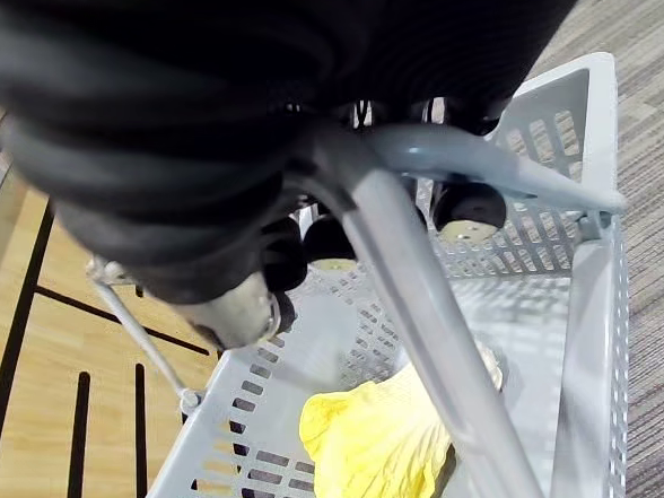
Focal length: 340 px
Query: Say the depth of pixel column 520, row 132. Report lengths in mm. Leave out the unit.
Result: 269
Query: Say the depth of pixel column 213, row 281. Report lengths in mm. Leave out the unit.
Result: 74
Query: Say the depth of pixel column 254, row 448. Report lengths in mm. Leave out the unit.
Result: 284
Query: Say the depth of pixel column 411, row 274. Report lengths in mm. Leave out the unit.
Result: 66
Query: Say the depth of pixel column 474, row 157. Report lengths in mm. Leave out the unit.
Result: 88
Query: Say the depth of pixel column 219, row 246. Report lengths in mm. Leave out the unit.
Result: 66
